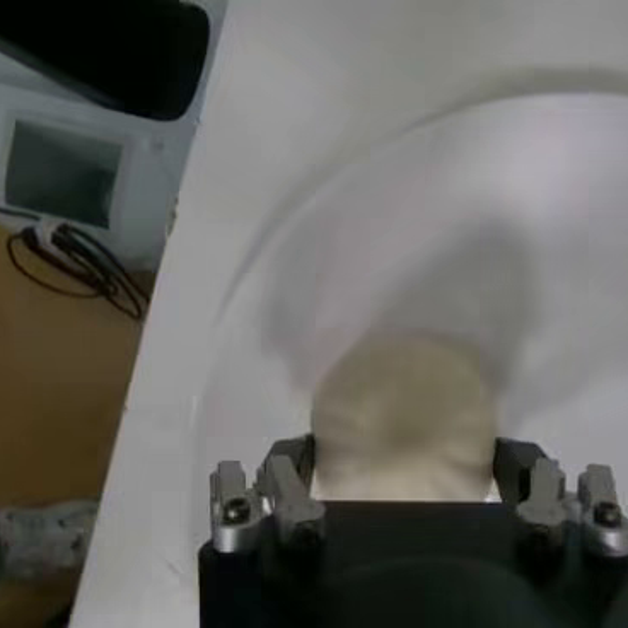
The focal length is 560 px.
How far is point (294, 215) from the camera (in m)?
0.235
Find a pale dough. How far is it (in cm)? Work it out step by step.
Position in the image: (401, 418)
Edges: (313, 416), (494, 418)
Size in pixels = √((494 − 313)² + (418 − 416)²) = 181 px
Real size ≈ 7.3 cm
Distance = focal length × real size / size in pixels = 560 × 7.3 / 181 = 22.6 cm
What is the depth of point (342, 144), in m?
0.259
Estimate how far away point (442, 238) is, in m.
0.245
